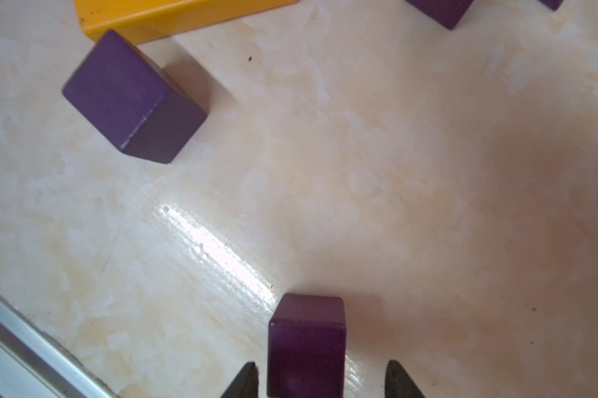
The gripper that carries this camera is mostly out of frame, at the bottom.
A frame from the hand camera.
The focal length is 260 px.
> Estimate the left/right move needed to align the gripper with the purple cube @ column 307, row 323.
Left 5 mm.
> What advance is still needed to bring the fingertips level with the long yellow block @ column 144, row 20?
Roughly 70 mm.
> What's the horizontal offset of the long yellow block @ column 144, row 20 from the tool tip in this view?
Left 73 mm.
